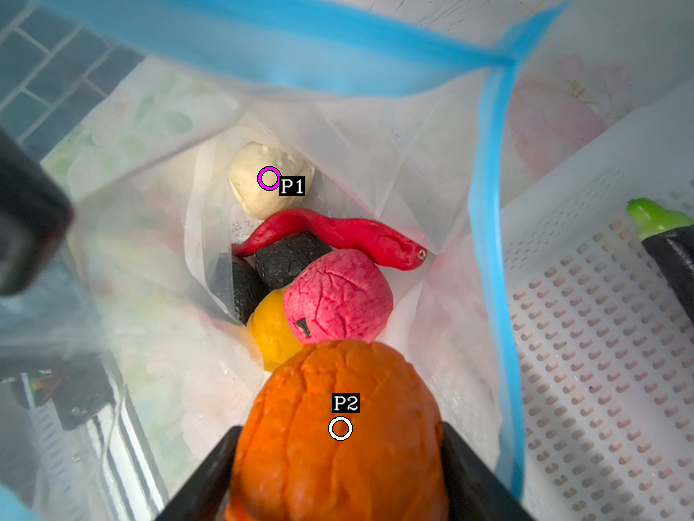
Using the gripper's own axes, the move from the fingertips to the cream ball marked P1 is 5.6 cm to the left, 3.7 cm up and 21.2 cm forward.
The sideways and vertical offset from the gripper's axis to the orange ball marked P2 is 0.2 cm to the right and 2.5 cm up.
